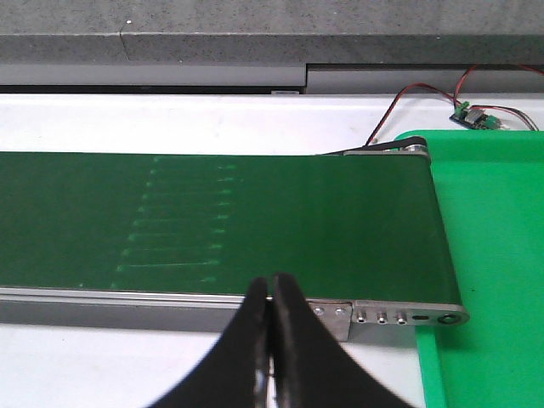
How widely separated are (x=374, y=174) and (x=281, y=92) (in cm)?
24.5

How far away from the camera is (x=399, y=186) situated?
1.208ft

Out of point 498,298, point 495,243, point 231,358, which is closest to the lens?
point 231,358

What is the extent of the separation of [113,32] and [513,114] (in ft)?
1.593

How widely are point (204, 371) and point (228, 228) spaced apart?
0.281 metres

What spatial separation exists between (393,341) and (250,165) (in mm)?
198

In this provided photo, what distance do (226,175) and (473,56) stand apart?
0.331 metres

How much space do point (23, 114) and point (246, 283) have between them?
436 millimetres

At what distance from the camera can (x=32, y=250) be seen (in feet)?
1.129

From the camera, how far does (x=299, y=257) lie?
0.329m

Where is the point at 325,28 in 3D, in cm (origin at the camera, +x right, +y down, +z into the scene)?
(6.7, -19.6, 49.8)

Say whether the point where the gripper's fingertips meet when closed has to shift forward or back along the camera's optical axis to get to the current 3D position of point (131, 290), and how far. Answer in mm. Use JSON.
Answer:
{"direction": "forward", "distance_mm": 203}

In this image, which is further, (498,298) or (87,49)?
(87,49)

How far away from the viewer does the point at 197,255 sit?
0.335 metres

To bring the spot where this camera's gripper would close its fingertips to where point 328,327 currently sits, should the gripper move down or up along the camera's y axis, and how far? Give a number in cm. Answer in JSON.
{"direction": "down", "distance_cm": 7.3}

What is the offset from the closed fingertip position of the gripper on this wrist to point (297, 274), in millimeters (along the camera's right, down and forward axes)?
(19, 30, 203)

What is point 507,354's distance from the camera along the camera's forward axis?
33.5 cm

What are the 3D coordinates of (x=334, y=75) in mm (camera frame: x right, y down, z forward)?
(86, -157, 552)

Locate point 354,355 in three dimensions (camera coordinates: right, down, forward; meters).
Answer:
(0.070, 0.133, 0.346)

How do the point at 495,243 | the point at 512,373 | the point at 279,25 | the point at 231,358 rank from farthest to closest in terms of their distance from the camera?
the point at 279,25
the point at 495,243
the point at 512,373
the point at 231,358

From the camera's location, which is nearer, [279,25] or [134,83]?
[279,25]

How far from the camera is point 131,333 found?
1.207ft

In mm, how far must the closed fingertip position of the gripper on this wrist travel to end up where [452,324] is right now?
237

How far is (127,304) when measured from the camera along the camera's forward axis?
0.325 m

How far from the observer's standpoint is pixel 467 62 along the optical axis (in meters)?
0.500

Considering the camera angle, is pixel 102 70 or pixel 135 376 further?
pixel 102 70

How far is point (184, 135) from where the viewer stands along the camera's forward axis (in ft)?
1.729
